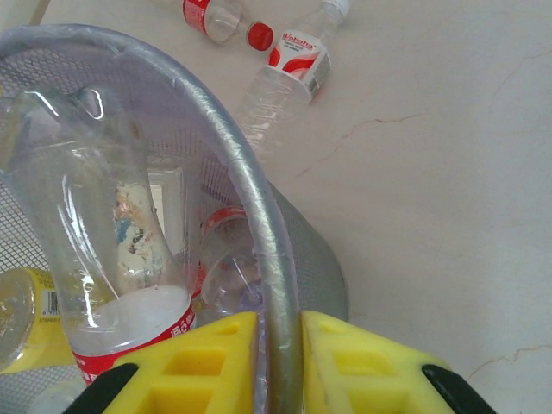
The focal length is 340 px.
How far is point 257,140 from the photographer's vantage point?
367 millimetres

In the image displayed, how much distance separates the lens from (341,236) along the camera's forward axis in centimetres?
36.2

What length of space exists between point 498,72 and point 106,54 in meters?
0.37

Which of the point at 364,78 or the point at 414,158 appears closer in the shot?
the point at 414,158

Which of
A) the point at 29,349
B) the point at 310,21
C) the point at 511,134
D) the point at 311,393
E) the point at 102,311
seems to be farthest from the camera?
the point at 310,21

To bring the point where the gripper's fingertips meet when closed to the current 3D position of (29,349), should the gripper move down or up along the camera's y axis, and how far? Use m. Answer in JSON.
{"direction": "down", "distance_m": 0.057}

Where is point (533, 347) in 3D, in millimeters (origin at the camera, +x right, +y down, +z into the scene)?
(222, 120, 288)

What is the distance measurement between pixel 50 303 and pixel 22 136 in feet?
0.37

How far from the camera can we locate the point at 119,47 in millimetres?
127

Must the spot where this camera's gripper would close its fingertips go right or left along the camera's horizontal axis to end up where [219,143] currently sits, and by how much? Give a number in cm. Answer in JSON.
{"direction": "left", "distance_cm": 1.8}

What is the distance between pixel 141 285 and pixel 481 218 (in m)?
0.31

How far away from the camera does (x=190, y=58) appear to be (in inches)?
19.12

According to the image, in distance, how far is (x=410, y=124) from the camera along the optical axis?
14.29 inches

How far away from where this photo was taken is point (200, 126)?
109 millimetres

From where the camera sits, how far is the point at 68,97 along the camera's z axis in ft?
0.55

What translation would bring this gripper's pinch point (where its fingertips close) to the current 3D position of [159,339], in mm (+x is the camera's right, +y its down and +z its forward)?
(-57, 31, 70)

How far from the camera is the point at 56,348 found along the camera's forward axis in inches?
8.81

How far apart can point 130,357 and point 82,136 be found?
0.14 meters

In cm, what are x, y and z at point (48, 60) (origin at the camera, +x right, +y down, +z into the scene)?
(-10.1, -6.6, 15.0)

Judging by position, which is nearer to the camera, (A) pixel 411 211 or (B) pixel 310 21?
(A) pixel 411 211

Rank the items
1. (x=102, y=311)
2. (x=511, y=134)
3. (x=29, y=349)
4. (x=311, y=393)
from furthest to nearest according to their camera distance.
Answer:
(x=511, y=134)
(x=29, y=349)
(x=102, y=311)
(x=311, y=393)

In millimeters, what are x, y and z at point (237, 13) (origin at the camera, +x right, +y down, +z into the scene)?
(-47, -246, 428)

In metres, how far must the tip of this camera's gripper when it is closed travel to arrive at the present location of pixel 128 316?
0.10

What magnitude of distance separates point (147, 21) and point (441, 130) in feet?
1.54

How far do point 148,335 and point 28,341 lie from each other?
110 millimetres

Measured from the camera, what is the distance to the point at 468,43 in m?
0.36
